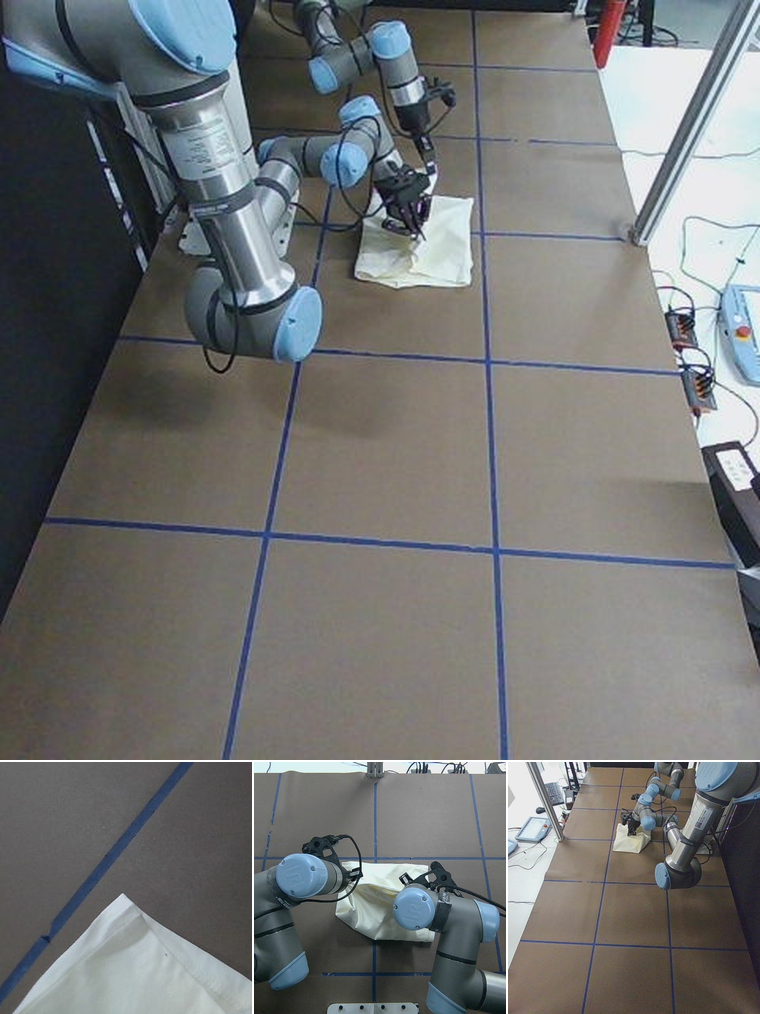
> Estimate the distance from the camera to the table seen at column 240, row 876. A rough figure will do.
26 cm
> Does the gap between the lens and pixel column 206, row 866 exceed 20 cm? Write 1 for yes and 0 for no.
1
> I wonder if pixel column 212, row 830 is further away from the camera than pixel column 181, row 987. Write 1 for yes and 0 for no.
1
> Calculate the distance from pixel column 194, row 880 to the table seen at column 240, row 876. A rough figure will do.
3 cm
